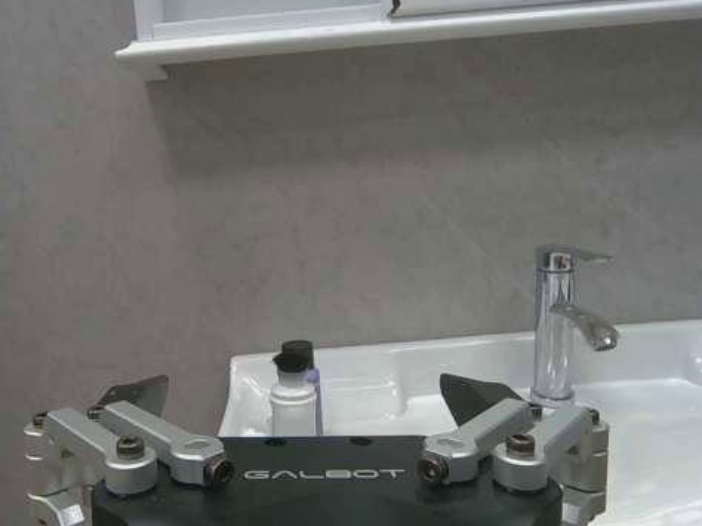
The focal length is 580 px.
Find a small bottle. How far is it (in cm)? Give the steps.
Location: (293, 396)
Edges: (271, 390), (315, 388)
Size in the image = √((315 − 271)² + (390 − 388)²) = 44 px
True size ≈ 3.9 cm
Distance from the camera = focal length × true size / size in the image = 580 × 3.9 / 44 = 51.4 cm
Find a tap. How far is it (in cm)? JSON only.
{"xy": [560, 317], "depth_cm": 66.9}
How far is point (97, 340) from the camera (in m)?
0.776
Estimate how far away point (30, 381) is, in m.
0.784
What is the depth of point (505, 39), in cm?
71.9
